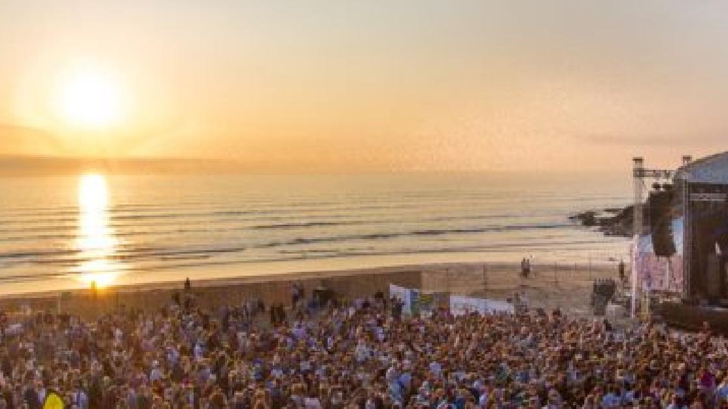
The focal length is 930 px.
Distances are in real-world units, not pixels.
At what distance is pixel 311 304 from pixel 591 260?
3454 centimetres

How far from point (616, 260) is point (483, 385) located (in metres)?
45.6

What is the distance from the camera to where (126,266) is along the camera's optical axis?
215 feet

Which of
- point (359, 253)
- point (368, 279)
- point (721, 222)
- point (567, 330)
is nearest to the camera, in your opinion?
point (567, 330)

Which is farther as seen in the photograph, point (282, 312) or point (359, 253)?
point (359, 253)

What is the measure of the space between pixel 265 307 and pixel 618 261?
31547mm

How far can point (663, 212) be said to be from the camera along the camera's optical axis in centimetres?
2828

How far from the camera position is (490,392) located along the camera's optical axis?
1470 cm

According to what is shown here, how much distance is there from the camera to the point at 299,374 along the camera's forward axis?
18.4 metres

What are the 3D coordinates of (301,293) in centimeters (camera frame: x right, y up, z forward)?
(-211, -311, 3219)

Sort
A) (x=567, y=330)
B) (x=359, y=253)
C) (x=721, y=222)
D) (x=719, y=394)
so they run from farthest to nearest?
(x=359, y=253), (x=721, y=222), (x=567, y=330), (x=719, y=394)

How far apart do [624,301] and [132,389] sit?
62.4 ft

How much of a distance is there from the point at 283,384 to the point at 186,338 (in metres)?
6.11

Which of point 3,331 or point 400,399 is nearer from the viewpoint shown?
point 400,399

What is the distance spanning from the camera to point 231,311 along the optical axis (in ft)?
94.6

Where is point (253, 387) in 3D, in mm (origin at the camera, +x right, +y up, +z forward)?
(-1989, -3346, 16886)

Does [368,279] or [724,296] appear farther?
[368,279]

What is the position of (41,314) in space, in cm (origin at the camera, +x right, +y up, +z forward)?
(-953, -331, 2804)

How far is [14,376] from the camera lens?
19.3m

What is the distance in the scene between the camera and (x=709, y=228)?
26.7 m

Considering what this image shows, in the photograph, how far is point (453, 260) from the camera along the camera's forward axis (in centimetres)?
6640

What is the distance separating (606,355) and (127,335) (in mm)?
11854

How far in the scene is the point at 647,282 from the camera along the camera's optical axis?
28557 millimetres
